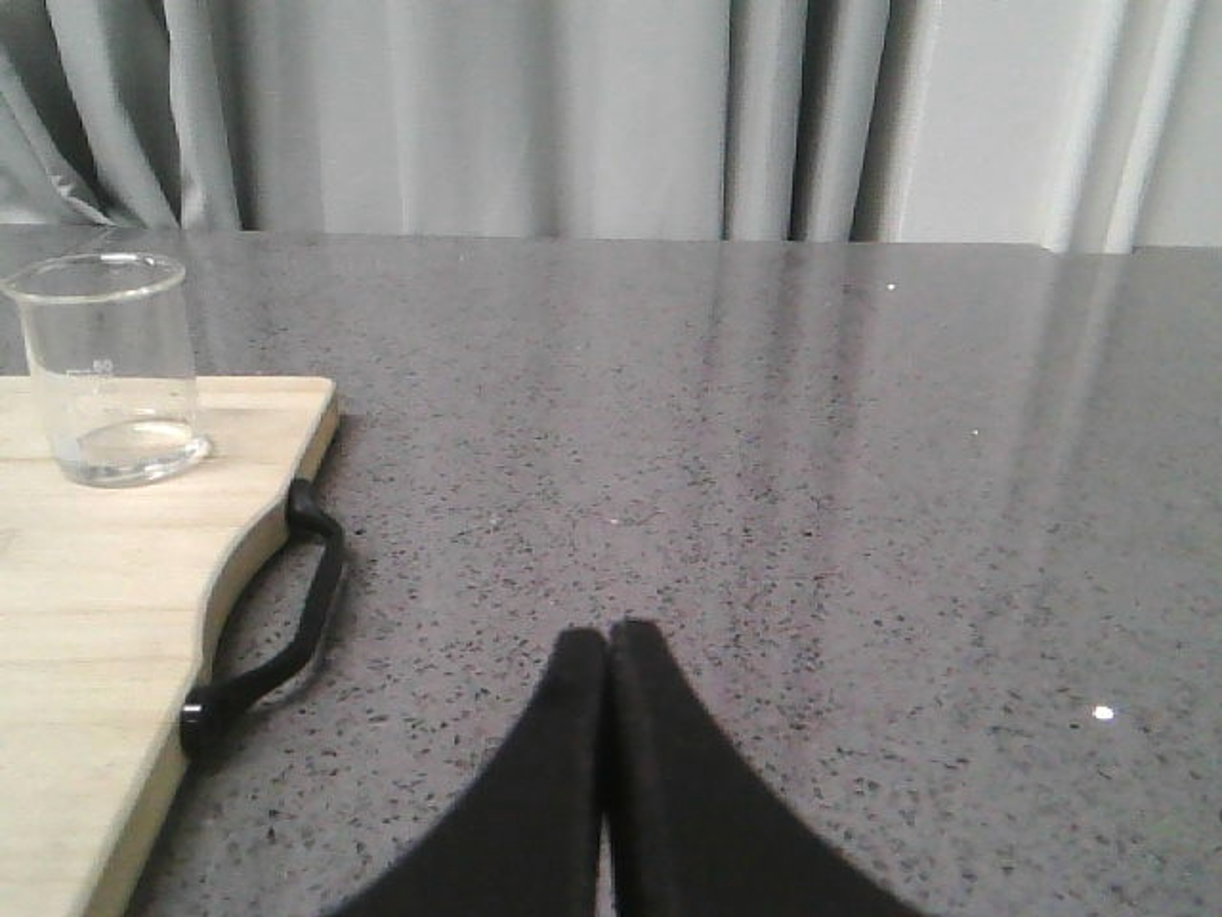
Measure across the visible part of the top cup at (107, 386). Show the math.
Real size: about 7.4 cm
Edges: (89, 255), (121, 486)
Size in the image = sqrt((121 - 89)^2 + (486 - 255)^2) = 233 px
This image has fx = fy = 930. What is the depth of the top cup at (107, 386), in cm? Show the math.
Depth = focal length * real size / size in the image = 930 * 7.4 / 233 = 29.5 cm
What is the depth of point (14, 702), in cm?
20.1
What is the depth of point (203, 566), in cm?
24.9
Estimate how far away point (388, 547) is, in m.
0.30
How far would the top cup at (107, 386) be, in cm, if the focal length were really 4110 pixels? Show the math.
Depth = focal length * real size / size in the image = 4110 * 7.4 / 233 = 130.5 cm
